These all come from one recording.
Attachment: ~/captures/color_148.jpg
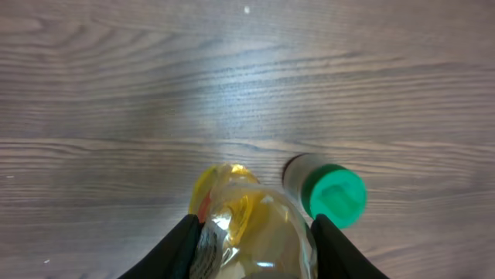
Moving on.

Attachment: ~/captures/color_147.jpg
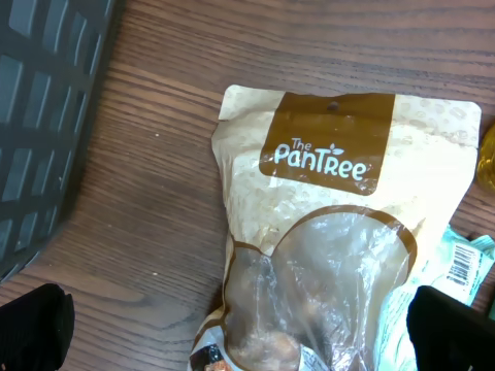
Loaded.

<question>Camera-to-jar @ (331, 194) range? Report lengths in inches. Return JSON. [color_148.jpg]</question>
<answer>{"estimate_in": 10.2}</answer>
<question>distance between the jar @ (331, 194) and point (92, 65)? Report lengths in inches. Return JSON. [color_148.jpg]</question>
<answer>{"estimate_in": 11.5}</answer>
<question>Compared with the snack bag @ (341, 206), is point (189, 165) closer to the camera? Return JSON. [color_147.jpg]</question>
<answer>{"estimate": false}</answer>
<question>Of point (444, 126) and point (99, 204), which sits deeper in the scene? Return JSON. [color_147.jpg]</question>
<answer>{"estimate": "point (99, 204)"}</answer>
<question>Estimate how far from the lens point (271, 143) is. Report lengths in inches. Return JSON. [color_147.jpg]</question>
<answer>{"estimate_in": 8.3}</answer>
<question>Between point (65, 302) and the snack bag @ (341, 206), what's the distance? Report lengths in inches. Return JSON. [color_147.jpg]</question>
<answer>{"estimate_in": 6.0}</answer>
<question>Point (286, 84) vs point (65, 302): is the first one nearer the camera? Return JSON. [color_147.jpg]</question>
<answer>{"estimate": false}</answer>
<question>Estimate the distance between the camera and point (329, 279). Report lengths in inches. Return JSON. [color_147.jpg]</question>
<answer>{"estimate_in": 7.4}</answer>
